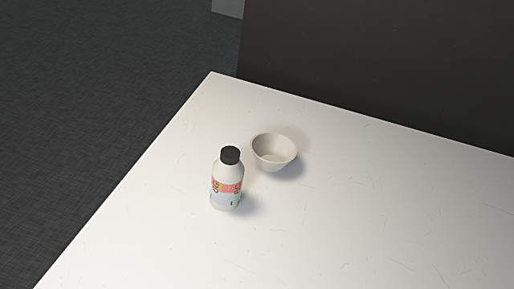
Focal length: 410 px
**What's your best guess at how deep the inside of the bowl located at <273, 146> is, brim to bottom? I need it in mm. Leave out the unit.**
39

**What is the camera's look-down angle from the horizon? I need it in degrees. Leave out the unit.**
41

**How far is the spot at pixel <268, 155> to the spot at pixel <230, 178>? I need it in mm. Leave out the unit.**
175

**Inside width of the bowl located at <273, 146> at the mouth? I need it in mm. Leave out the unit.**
79

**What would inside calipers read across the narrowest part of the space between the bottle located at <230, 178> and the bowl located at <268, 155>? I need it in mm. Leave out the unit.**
58

